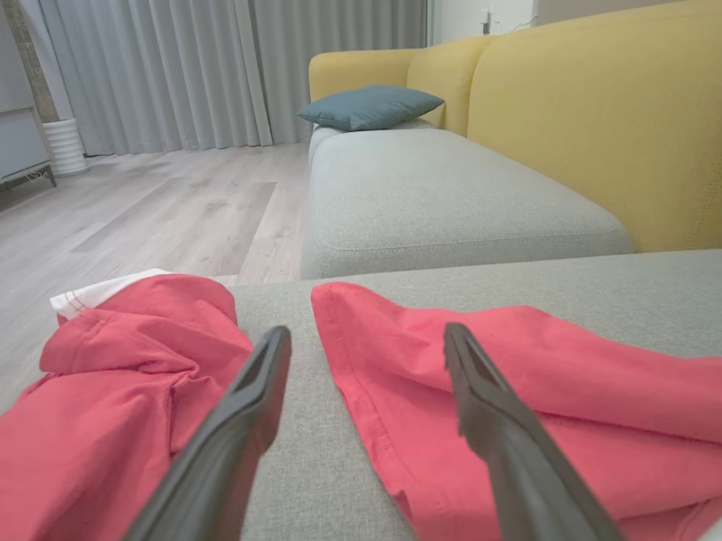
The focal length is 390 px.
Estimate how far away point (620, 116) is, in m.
0.71
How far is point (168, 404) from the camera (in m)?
0.22
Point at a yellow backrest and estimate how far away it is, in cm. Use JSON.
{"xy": [651, 118], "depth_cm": 63.7}
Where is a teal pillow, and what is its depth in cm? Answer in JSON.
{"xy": [369, 107], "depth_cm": 156.5}
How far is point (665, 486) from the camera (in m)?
0.18
